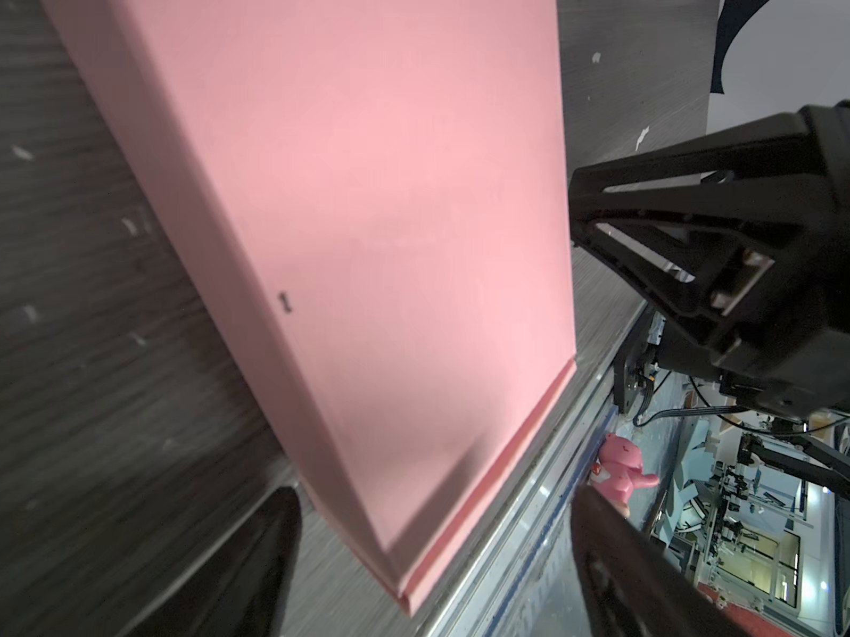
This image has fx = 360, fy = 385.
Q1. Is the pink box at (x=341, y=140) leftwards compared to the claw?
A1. Yes.

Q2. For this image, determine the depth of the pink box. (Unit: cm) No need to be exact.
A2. 6

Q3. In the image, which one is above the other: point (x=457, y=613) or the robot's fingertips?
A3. The robot's fingertips.

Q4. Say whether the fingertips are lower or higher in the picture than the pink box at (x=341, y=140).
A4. Lower.

